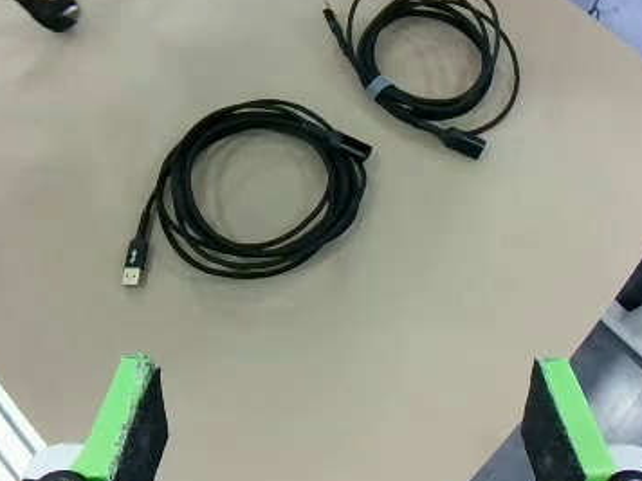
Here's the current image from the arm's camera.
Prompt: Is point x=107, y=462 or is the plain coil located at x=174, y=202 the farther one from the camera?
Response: the plain coil located at x=174, y=202

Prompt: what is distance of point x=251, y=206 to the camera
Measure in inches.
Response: 19.0 inches

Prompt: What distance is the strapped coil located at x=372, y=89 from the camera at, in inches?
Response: 19.9 inches

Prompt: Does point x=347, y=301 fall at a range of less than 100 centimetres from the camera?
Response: yes

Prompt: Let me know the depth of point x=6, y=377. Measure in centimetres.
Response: 42.6 centimetres

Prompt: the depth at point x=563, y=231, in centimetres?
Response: 48.7 centimetres

